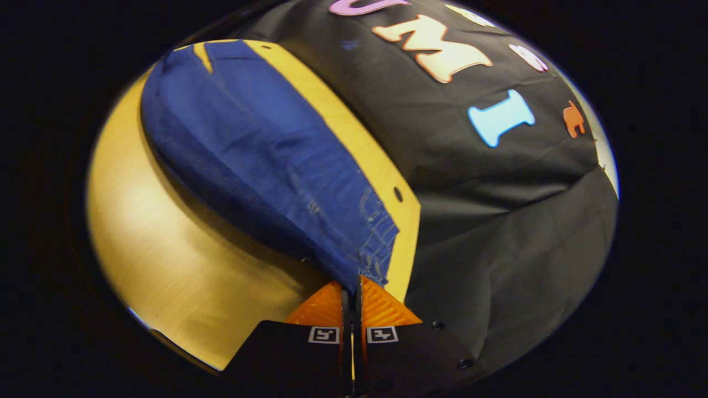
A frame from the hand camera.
The camera's distance to the point at x=435, y=175 comes out to six hundred five millimetres.
From the viewpoint of this photo, the point at x=494, y=193 is five hundred sixty millimetres away.
The range from the camera to the point at x=238, y=267 is one hundred thirty-nine millimetres.
Measured point to point, the point at x=455, y=170 and the point at x=494, y=193 are two hundred twenty-seven millimetres apart.
The point at x=366, y=131 is at a depth of five hundred eighty-one millimetres.
Out of the point at x=435, y=290 and the point at x=451, y=315, the one further from the camera is the point at x=435, y=290.
From where the picture was taken, the point at x=455, y=170 is about five hundred fifty-nine millimetres away.
A string stretched from the point at x=451, y=315 to the point at x=366, y=131 would measure eight hundred thirty-four millimetres.
